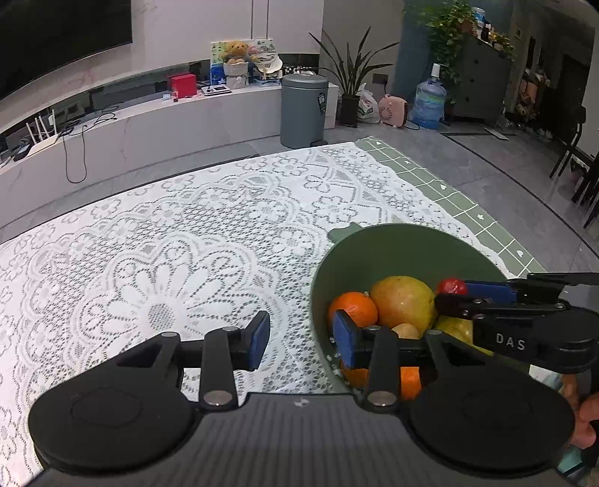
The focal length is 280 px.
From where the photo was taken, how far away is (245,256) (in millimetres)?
329

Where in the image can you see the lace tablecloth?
[168,262]

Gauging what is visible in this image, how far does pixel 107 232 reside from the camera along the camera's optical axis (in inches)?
13.55

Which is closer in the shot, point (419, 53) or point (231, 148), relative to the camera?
point (231, 148)

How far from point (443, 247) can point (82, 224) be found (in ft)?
1.689

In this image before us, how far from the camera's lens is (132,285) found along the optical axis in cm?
28.3

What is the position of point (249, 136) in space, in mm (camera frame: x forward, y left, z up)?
(1498, 294, 654)

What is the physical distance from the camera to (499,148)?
6.672 ft

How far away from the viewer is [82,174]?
109.3cm

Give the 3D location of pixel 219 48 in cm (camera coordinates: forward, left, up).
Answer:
(125.3, 46.6, 116.7)

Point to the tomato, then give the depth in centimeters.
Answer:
(451, 286), 20.5 centimeters

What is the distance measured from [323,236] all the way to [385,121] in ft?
6.387

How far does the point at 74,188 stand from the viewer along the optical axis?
3.648 feet

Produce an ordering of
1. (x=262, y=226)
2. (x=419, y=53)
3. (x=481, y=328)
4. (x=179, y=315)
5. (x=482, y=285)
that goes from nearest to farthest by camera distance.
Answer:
(x=481, y=328) → (x=482, y=285) → (x=179, y=315) → (x=262, y=226) → (x=419, y=53)

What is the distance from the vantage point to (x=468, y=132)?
2.163 m

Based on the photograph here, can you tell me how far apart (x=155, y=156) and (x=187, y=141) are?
0.618 ft

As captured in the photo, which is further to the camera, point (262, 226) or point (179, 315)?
point (262, 226)

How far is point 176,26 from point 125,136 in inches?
27.03

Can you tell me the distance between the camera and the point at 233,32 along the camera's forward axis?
123.4cm
